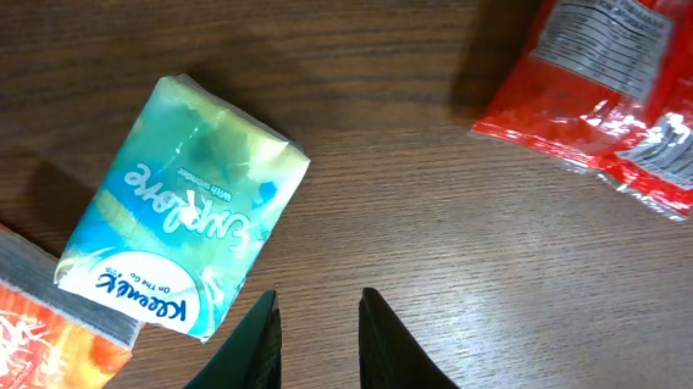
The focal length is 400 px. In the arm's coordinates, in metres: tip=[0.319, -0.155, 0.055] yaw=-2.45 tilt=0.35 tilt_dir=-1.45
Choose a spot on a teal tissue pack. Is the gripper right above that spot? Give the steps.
Teal tissue pack: pixel (206, 171)
Spot straight below the gripper: (289, 228)
Gap right in the picture: about -0.027 m
Gap up in the picture: about 0.028 m
Picture right, in the arm's axes = (cos(yaw), sin(yaw)) = (cos(-2.45), sin(-2.45)) = (-0.770, -0.638)
Picture up, in the arm's axes = (-sin(yaw), cos(yaw)) = (0.638, -0.770)
Move = gap right * picture right + gap up * picture up = -0.027 * (-0.770, -0.638) + 0.028 * (0.638, -0.770) = (0.039, -0.004) m
New position = tip + move = (0.319, -0.155) + (0.039, -0.004) = (0.358, -0.159) m
Distance to move = sqrt(0.039^2 + (-0.004)^2) = 0.039 m
Lined up (within 0.02 m)? 0.039 >= 0.02, so no
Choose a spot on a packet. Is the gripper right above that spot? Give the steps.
Packet: pixel (581, 94)
Spot straight below the gripper: (289, 228)
Gap right in the picture: about 0.103 m
Gap up in the picture: about 0.054 m
Picture right, in the arm's axes = (cos(yaw), sin(yaw)) = (cos(-2.45), sin(-2.45)) = (-0.770, -0.638)
Picture up, in the arm's axes = (-sin(yaw), cos(yaw)) = (0.638, -0.770)
Move = gap right * picture right + gap up * picture up = 0.103 * (-0.770, -0.638) + 0.054 * (0.638, -0.770) = (-0.045, -0.107) m
New position = tip + move = (0.319, -0.155) + (-0.045, -0.107) = (0.274, -0.262) m
Distance to move = sqrt((-0.045)^2 + (-0.107)^2) = 0.116 m
Lined up (within 0.02 m)? 0.116 >= 0.02, so no
